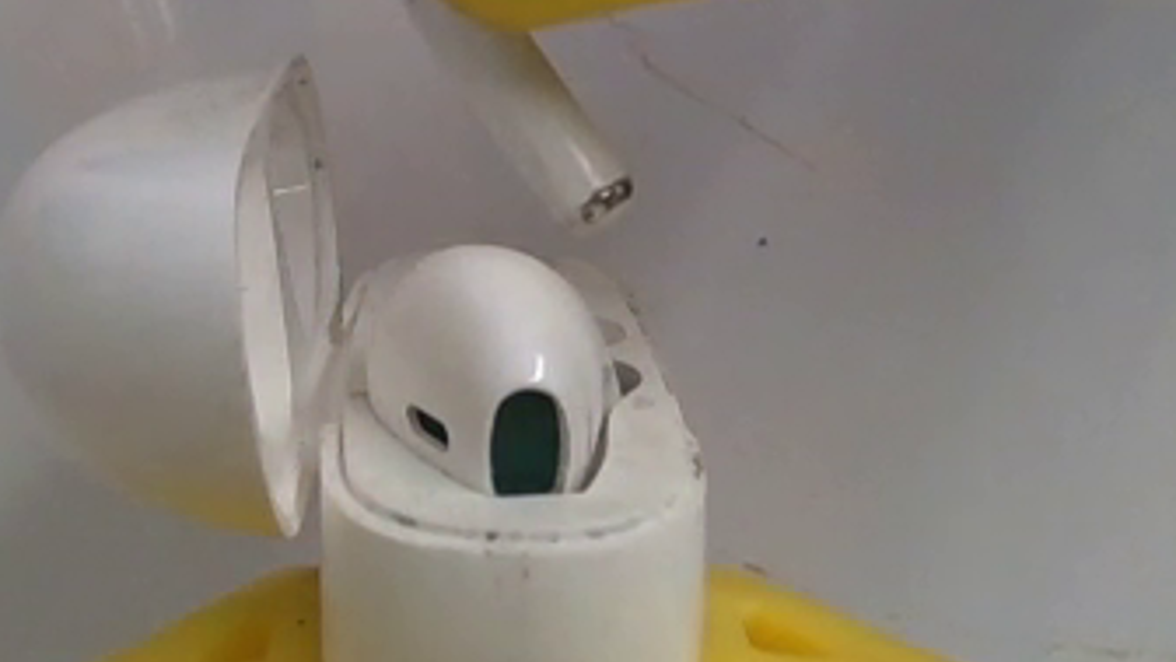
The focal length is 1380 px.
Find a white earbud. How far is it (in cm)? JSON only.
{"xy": [491, 380], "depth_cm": 6.8}
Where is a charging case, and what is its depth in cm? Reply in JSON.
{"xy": [512, 642], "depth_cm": 6.4}
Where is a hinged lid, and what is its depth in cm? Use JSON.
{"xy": [162, 246], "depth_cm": 6.5}
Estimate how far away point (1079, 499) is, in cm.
24.6
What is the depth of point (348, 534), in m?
0.067
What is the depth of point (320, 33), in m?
0.391
